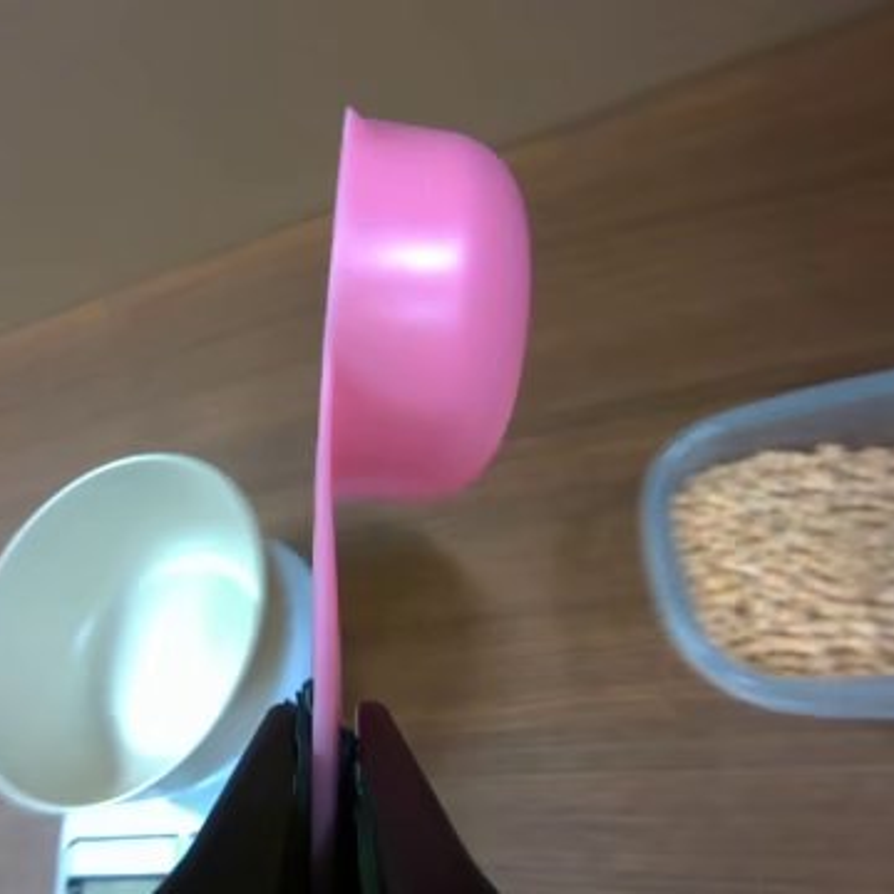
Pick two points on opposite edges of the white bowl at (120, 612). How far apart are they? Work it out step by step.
Actual size ≈ 16.6 cm
Edges: (50, 809), (175, 456)
Apparent size = √((175 - 50)² + (809 - 456)²) = 374 px
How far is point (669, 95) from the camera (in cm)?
51.5
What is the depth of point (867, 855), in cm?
29.1
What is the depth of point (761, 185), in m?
0.45
